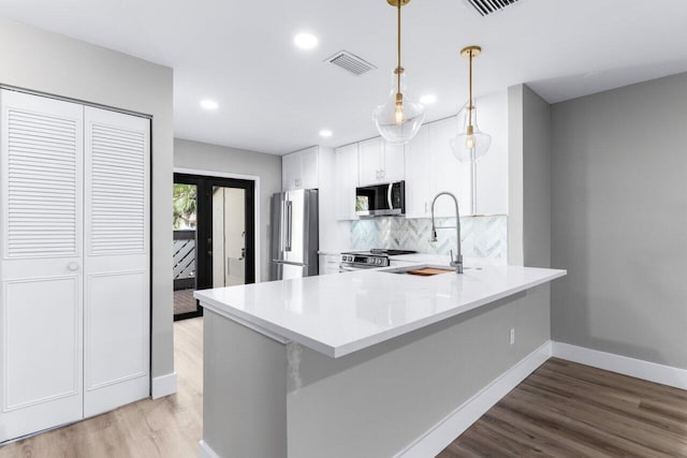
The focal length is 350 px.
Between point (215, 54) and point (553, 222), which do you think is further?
point (553, 222)

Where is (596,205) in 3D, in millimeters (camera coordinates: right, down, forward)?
(2306, -215, 3184)

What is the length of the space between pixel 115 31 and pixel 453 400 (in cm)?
302

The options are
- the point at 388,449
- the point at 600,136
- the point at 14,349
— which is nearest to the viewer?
the point at 388,449

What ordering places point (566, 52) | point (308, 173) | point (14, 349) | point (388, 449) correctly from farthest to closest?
point (308, 173) → point (566, 52) → point (14, 349) → point (388, 449)

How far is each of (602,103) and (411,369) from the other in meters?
3.06

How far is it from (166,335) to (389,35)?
2.60 metres

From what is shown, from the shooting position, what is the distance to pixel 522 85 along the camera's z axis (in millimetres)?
2938

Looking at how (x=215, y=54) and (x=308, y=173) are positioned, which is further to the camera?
(x=308, y=173)

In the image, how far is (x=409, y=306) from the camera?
139 cm

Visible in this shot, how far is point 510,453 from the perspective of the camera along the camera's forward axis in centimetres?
192

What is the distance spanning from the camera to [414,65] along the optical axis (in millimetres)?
2615

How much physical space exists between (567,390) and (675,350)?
98cm

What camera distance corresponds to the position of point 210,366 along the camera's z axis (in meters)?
1.75

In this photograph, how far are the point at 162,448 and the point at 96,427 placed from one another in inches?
22.2

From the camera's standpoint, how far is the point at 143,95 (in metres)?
2.50

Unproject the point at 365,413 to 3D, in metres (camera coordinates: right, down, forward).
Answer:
(0.09, 0.79, 1.50)

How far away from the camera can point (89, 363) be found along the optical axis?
228cm

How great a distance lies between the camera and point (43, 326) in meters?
2.12

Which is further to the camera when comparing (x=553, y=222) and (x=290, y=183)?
(x=290, y=183)

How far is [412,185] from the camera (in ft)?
13.3

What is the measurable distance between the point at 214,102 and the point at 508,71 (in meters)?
2.59

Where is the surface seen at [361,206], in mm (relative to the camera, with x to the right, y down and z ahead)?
(236, -300, 4652)
